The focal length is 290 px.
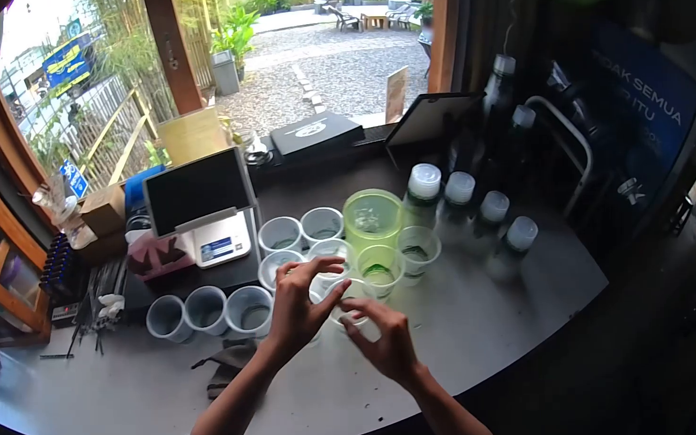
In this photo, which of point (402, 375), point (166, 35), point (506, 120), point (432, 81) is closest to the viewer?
point (402, 375)

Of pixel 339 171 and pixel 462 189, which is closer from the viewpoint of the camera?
pixel 462 189

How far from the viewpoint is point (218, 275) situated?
565mm

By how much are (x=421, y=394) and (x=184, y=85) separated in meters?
0.838

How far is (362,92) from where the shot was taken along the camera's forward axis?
3595 mm

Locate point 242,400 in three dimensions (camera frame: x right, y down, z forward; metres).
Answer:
(-0.134, 0.241, 0.308)

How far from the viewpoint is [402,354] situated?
0.326m

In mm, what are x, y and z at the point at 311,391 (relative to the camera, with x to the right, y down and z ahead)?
(-63, 321, 465)

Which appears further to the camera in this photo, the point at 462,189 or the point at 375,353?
the point at 462,189

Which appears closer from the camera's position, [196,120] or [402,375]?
[402,375]

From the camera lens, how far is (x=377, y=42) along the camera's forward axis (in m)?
5.554

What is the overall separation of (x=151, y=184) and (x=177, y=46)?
0.525 m

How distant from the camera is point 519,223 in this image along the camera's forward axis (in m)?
0.522

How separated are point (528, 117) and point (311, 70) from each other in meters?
4.306

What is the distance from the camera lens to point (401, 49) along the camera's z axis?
485.2cm

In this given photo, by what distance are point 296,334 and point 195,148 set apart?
501mm

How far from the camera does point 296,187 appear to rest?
0.788 m

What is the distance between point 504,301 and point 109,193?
99.8 cm

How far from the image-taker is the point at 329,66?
4254 mm

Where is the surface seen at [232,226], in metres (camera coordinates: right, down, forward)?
(-0.255, 0.019, 0.613)

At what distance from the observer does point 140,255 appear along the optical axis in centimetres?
47.2

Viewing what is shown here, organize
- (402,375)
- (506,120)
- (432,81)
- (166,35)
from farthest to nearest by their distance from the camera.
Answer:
(432,81) → (506,120) → (166,35) → (402,375)

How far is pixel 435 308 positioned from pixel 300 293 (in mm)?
370
